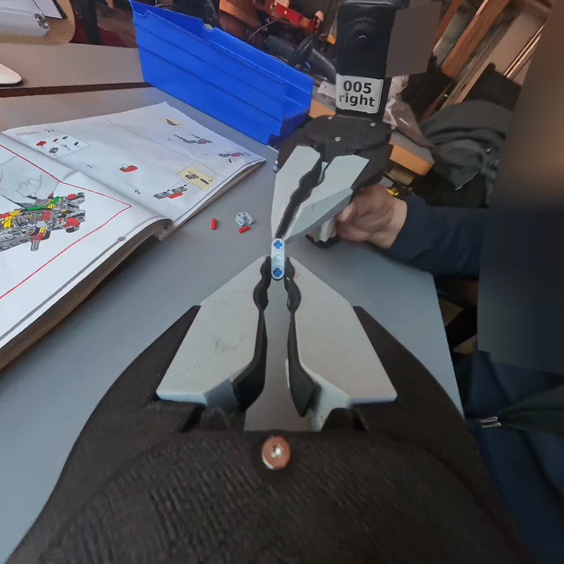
estimated 3D distance, point (75, 38) to the grey connector at (243, 217):
95 inches
the grey connector at (243, 217) distance to camera:
11 inches
point (507, 428) behind point (34, 356) (depth):
3 inches
distance the grey table at (145, 290) to the short light grey beam at (278, 257):
5 inches
the grey table at (145, 290) minus the short light grey beam at (278, 257) depth:
2 inches
measured distance point (507, 428) to point (138, 25):
29 inches
